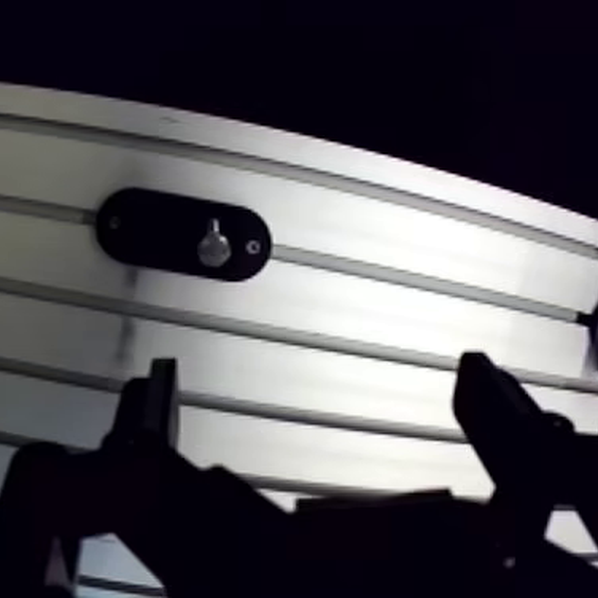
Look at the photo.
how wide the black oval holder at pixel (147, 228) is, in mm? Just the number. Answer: 45
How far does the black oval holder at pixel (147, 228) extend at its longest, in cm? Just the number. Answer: 10.5
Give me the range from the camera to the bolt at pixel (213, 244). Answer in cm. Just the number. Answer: 31.4
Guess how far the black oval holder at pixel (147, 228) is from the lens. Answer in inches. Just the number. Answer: 13.9
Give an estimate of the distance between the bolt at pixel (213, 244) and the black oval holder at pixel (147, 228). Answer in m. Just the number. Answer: 0.057
